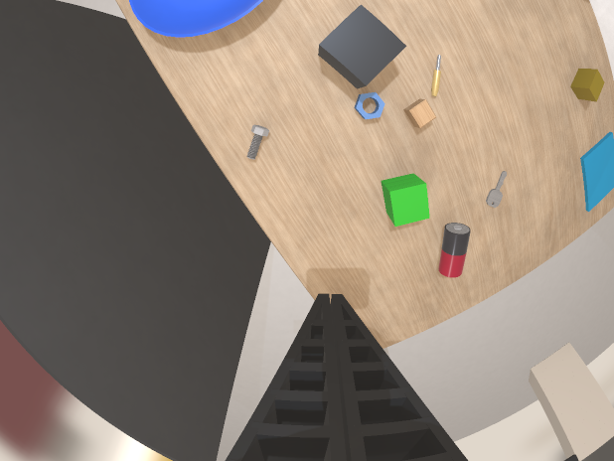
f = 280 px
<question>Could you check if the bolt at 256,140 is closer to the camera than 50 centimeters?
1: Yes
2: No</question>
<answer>1: Yes</answer>
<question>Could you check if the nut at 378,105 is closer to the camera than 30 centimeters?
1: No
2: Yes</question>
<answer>2: Yes</answer>
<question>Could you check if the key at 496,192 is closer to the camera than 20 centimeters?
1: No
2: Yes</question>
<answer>1: No</answer>
